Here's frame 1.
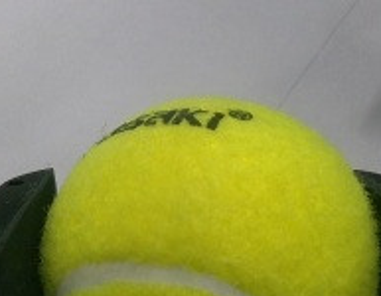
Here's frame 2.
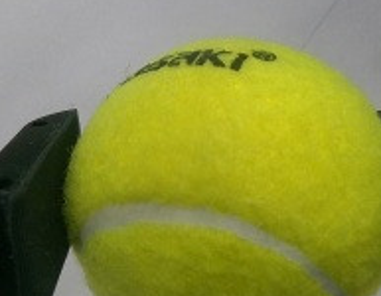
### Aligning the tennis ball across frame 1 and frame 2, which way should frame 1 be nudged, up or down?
up

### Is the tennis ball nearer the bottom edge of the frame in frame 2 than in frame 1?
no

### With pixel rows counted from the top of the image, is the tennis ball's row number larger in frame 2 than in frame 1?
no

